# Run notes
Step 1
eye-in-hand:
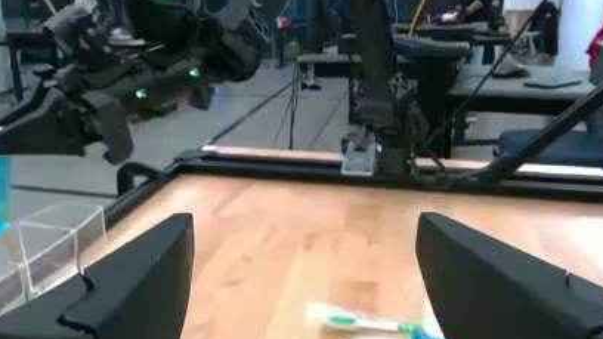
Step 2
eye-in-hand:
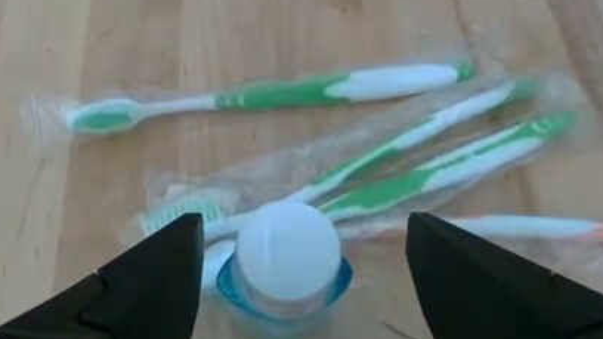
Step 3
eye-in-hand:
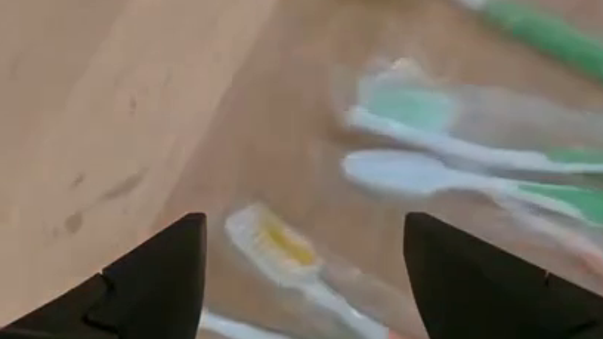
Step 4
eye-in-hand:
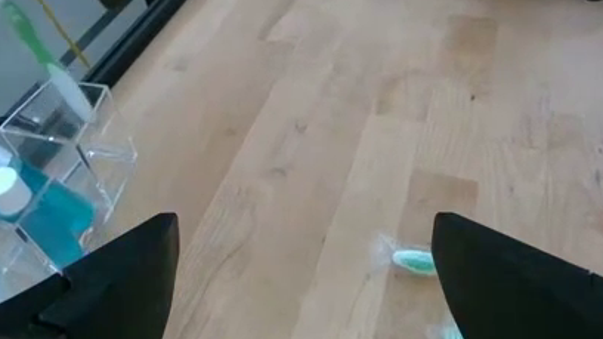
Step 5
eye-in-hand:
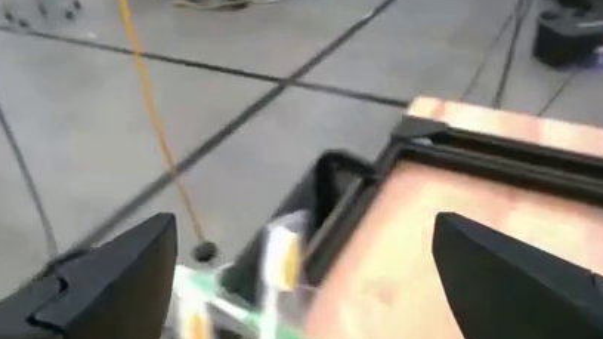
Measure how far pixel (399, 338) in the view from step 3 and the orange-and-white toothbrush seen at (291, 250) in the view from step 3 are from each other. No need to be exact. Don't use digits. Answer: five centimetres
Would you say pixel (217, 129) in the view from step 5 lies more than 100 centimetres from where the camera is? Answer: yes
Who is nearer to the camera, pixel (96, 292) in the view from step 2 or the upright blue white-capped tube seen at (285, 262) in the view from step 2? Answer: pixel (96, 292) in the view from step 2
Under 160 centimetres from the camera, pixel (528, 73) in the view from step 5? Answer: no
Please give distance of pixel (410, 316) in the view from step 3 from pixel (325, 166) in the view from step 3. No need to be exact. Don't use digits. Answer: six centimetres
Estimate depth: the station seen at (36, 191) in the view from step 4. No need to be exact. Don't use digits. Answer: twenty-nine centimetres
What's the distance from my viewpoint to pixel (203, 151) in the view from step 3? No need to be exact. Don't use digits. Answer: sixteen centimetres
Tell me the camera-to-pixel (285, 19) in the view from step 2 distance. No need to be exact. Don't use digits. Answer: twenty-four centimetres
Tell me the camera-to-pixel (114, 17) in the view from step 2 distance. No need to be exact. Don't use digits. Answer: twenty-three centimetres
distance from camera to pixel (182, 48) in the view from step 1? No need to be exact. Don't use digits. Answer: forty-four centimetres
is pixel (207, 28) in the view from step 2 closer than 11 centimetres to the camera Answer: no
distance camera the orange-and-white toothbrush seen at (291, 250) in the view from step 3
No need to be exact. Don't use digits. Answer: sixteen centimetres
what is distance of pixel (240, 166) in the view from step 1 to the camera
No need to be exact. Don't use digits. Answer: eighty-two centimetres
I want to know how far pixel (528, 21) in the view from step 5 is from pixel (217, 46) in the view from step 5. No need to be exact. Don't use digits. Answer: two hundred fourteen centimetres
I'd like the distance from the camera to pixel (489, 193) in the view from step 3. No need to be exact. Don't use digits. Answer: seventeen centimetres
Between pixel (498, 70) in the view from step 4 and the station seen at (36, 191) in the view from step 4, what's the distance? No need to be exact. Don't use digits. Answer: thirty-nine centimetres
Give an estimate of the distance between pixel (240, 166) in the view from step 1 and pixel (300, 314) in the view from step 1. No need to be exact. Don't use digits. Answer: forty centimetres
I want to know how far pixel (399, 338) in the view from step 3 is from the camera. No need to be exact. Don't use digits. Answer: seventeen centimetres
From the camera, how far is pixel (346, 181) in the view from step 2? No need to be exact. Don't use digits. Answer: twenty centimetres
